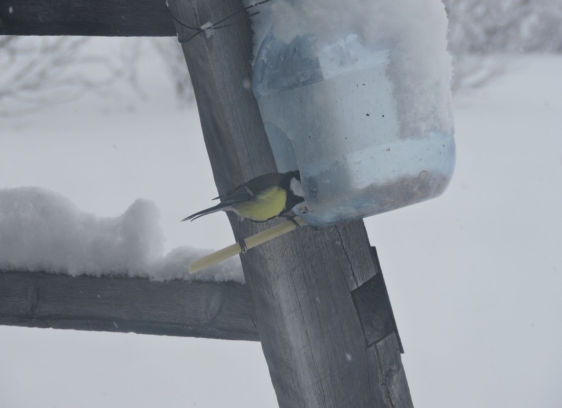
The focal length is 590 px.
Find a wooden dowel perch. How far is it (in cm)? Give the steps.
Pixel: (249, 245)
Endpoints: (189, 269), (303, 220)
Size in the image = sqrt((303 - 189)^2 + (269 - 220)^2) = 124 px
Physical size ≈ 12.4 cm
Distance = focal length * physical size / size in the image = 590 * 12.4 / 124 = 59.0 cm
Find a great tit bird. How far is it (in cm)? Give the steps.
Pixel: (260, 198)
Endpoints: (182, 220), (300, 186)
Size in the image = sqrt((300 - 182)^2 + (220 - 186)^2) = 123 px
Physical size ≈ 12.8 cm
Distance = focal length * physical size / size in the image = 590 * 12.8 / 123 = 61.4 cm
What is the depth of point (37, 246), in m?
0.80
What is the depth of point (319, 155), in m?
0.59
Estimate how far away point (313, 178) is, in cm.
59.9
